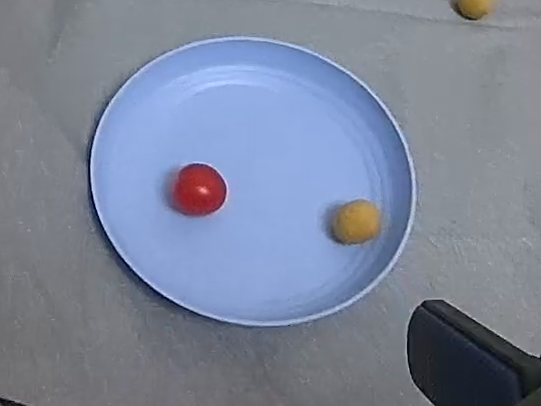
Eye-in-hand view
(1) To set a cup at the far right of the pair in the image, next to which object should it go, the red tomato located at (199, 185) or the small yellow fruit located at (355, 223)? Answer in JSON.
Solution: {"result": "the small yellow fruit"}
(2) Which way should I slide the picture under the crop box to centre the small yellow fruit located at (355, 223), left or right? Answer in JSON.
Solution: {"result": "left"}
